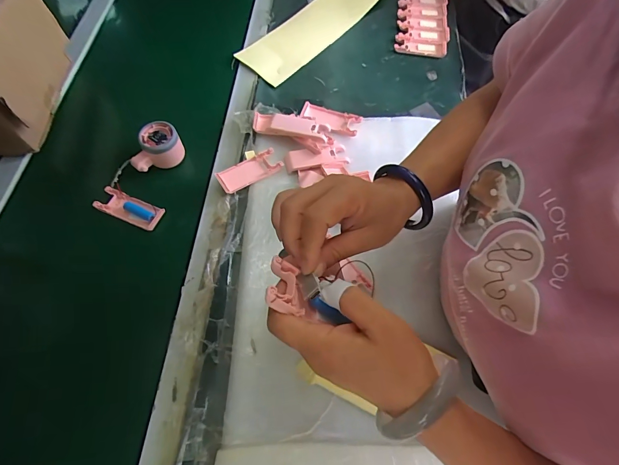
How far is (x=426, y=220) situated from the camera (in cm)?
32.6

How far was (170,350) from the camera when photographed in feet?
1.477

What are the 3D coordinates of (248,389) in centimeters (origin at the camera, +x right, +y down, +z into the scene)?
(-7.6, 19.7, 42.9)

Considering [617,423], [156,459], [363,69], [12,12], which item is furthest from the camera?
[363,69]

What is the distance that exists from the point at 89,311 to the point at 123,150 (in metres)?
0.352

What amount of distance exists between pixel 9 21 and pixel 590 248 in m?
0.751

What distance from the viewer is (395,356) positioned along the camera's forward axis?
0.725ft

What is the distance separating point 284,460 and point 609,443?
1.065ft

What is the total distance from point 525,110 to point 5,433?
0.652m

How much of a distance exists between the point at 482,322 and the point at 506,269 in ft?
0.163

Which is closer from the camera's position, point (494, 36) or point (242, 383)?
point (242, 383)

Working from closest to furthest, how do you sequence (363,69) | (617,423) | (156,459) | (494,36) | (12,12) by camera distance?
(617,423) → (156,459) → (12,12) → (363,69) → (494,36)

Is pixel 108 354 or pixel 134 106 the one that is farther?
pixel 134 106

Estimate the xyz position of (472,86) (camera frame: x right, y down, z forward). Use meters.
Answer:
(0.426, -0.381, 0.891)

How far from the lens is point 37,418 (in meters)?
0.446

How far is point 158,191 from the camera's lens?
56.4 centimetres

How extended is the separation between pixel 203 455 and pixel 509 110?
0.462m

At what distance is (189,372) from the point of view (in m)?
0.433

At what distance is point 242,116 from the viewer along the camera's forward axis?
0.582 m

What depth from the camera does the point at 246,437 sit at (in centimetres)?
40.5

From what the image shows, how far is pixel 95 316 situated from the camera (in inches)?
20.57

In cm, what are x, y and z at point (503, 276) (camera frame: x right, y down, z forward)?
(14.4, 3.2, 25.4)

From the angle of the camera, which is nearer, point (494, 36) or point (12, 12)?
point (12, 12)
